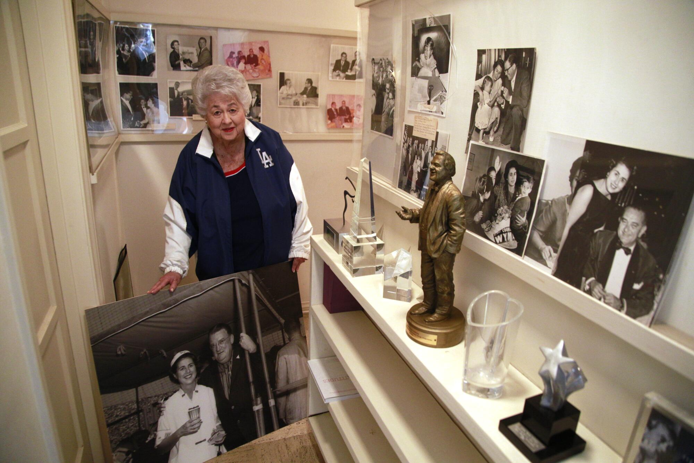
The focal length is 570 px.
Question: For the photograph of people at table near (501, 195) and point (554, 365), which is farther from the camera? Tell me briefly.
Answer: The photograph of people at table near (501, 195) sits farther back.

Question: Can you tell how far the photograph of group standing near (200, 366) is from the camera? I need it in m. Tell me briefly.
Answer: I'd estimate 1.66 meters.

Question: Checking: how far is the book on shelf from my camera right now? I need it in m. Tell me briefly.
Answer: I'd say 1.67 meters.

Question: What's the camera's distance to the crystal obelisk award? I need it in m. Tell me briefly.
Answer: It's 1.41 meters away.

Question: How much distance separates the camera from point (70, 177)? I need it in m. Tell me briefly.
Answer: Approximately 1.45 meters.

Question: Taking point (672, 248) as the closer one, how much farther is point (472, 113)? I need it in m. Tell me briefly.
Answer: 0.33 meters, approximately.

